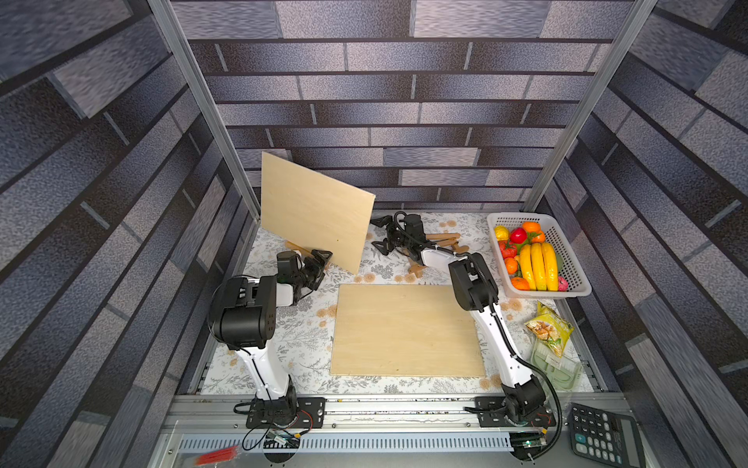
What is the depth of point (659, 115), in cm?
67.3
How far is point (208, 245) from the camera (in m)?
0.929
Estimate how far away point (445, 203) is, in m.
1.262
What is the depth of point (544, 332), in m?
0.855
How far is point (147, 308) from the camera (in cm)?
67.8
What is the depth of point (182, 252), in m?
0.799
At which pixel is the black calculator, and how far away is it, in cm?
(599, 422), 72.3 cm
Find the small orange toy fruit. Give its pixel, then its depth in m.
(511, 264), 0.995 m
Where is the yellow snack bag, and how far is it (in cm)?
(548, 325), 85.6 cm
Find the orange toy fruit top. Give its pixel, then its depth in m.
(531, 227), 1.050 m
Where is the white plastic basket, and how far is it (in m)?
(535, 260), 0.963 m
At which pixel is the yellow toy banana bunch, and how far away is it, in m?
(538, 261), 0.954 m
